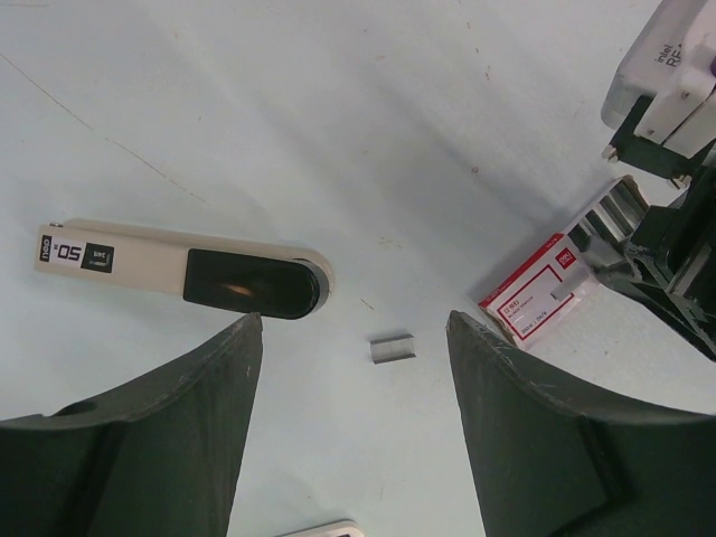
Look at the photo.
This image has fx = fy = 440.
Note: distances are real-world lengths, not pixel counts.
dist pixel 47,58 to pixel 383,71 ... 7.3 inches
pixel 509,470 or pixel 149,88 in front ... pixel 509,470
more remote of pixel 383,71 and pixel 649,246 ... pixel 383,71
